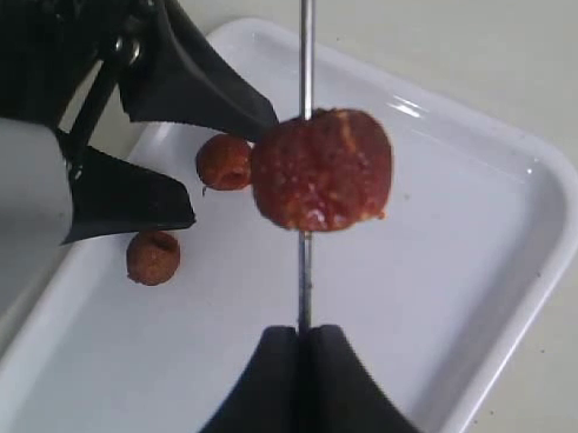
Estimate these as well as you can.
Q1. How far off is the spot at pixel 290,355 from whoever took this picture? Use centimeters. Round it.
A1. around 10 centimeters

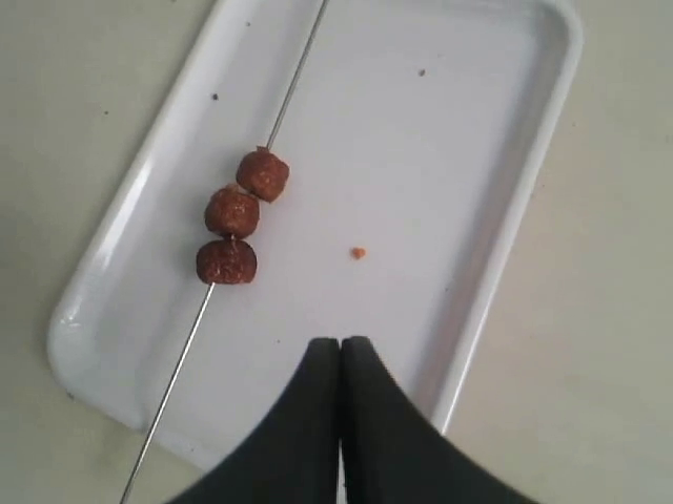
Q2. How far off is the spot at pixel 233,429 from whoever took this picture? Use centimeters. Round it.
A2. around 23 centimeters

